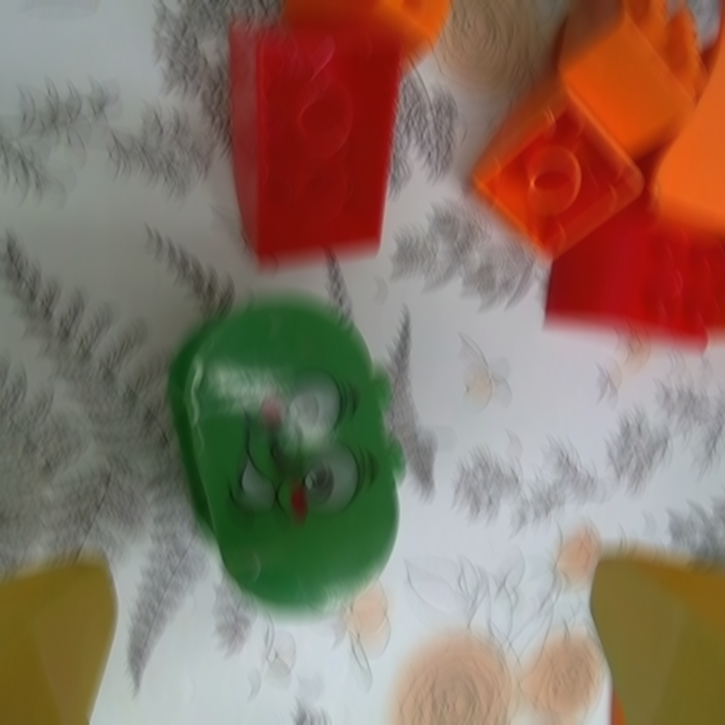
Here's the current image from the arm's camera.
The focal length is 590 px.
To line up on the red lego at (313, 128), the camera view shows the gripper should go up.
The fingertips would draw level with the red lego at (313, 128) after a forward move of 2.5 inches.
